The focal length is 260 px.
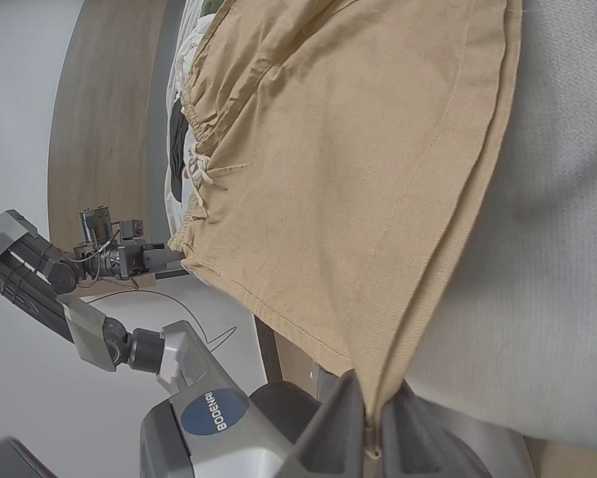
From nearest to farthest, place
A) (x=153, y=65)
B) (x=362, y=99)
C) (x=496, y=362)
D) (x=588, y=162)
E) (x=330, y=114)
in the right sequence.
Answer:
1. (x=588, y=162)
2. (x=496, y=362)
3. (x=362, y=99)
4. (x=330, y=114)
5. (x=153, y=65)

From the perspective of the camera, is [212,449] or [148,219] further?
[148,219]

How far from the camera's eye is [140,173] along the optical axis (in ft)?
3.168

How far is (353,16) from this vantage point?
0.154 metres

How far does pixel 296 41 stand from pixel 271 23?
4.7cm

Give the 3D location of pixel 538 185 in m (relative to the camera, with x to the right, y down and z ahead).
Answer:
(0.102, -0.024, 0.082)

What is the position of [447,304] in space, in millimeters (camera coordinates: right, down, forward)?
(82, 38, 131)

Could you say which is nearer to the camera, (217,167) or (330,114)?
(330,114)

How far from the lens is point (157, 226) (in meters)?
1.008

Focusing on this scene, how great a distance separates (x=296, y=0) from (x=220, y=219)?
0.850 ft

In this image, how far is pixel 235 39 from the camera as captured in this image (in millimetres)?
296

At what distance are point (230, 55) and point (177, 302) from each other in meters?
1.061

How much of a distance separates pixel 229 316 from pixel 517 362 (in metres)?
1.284

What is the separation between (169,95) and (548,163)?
45.78 inches

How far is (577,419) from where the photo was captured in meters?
0.068

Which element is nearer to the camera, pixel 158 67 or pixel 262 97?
pixel 262 97

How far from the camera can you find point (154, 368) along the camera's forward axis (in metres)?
0.483

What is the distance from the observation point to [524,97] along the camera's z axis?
0.263ft

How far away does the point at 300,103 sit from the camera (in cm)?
21.4

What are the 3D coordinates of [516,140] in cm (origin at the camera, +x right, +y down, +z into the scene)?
(9.5, -4.6, 8.8)

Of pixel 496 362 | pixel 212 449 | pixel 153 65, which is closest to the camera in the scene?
pixel 496 362

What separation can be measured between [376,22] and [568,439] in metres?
0.290

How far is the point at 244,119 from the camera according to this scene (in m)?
0.298
